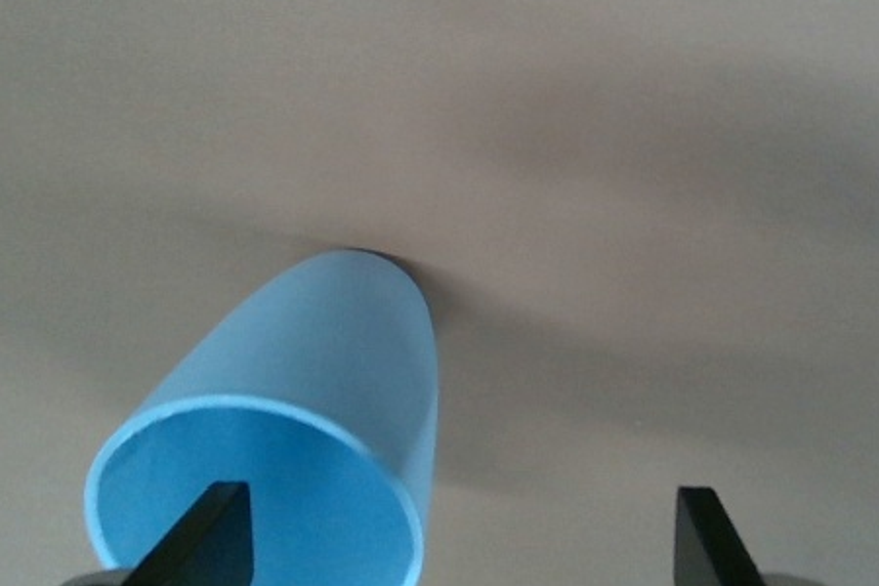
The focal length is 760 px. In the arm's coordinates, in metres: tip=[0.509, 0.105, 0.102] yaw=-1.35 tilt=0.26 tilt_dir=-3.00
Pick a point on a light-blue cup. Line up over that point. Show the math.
Light-blue cup: at (305, 399)
Spot straight below the gripper: (491, 295)
Gap right in the picture ≈ -0.035 m
Gap up in the picture ≈ 0.023 m, ignoring height (the point only appears below the landing spot because of the viewpoint)
Picture right, in the arm's axes = (cos(yaw), sin(yaw)) = (cos(-1.35), sin(-1.35)) = (0.219, -0.976)
Picture up, in the arm's axes = (-sin(yaw), cos(yaw)) = (0.976, 0.219)
Move = gap right × picture right + gap up × picture up = -0.035 × (0.219, -0.976) + 0.023 × (0.976, 0.219) = (0.015, 0.039) m
Goal = tip + move = (0.509, 0.105) + (0.015, 0.039) = (0.524, 0.144) m
Length of the move = √(0.015² + 0.039²) = 0.042 m
Lined up to begin with (within 0.02 m)? 0.042 ≥ 0.02, so no
